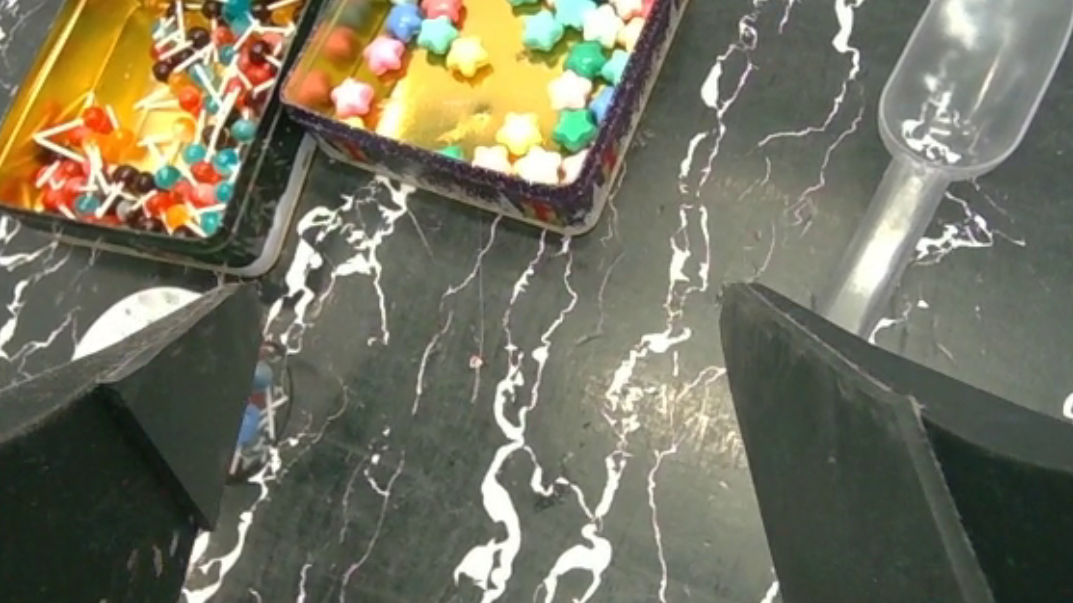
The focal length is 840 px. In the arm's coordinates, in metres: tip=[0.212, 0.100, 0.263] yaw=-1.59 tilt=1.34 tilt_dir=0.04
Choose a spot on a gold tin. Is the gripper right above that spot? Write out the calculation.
Gold tin: at (440, 108)
Going straight down, the gripper lands at: (628, 479)
Error right in the image ≈ -0.089 m
Error up in the image ≈ 0.201 m
Image right, in the arm's axes = (cos(yaw), sin(yaw)) = (cos(-1.59), sin(-1.59)) = (-0.019, -1.000)
Image up, in the arm's axes = (-sin(yaw), cos(yaw)) = (1.000, -0.019)
Move = error right × image right + error up × image up = -0.089 × (-0.019, -1.000) + 0.201 × (1.000, -0.019) = (0.203, 0.085) m
Goal = tip + move = (0.212, 0.100) + (0.203, 0.085) = (0.415, 0.185) m
Distance to move = √(0.203² + 0.085²) = 0.220 m
Lined up (within 0.02 m)? 0.220 ≥ 0.02, so no
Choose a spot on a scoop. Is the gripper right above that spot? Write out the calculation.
Scoop: at (966, 85)
Going straight down, the gripper lands at: (628, 479)
Error right in the image ≈ 0.170 m
Error up in the image ≈ 0.160 m
Image right, in the arm's axes = (cos(yaw), sin(yaw)) = (cos(-1.59), sin(-1.59)) = (-0.019, -1.000)
Image up, in the arm's axes = (-sin(yaw), cos(yaw)) = (1.000, -0.019)
Move = error right × image right + error up × image up = 0.170 × (-0.019, -1.000) + 0.160 × (1.000, -0.019) = (0.157, -0.173) m
Goal = tip + move = (0.212, 0.100) + (0.157, -0.173) = (0.369, -0.073) m
Distance to move = √(0.157² + (-0.173)²) = 0.234 m
Lined up (within 0.02 m)? 0.234 ≥ 0.02, so no
